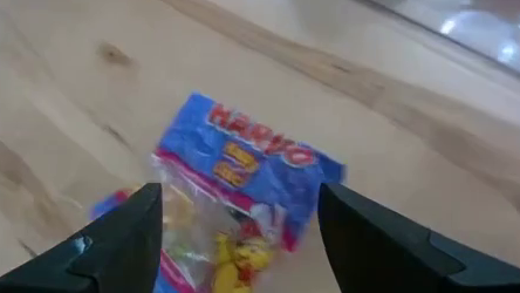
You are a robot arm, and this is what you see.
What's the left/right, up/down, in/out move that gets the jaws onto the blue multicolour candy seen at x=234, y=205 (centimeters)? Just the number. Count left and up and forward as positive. 0.4, -1.2, 1.7
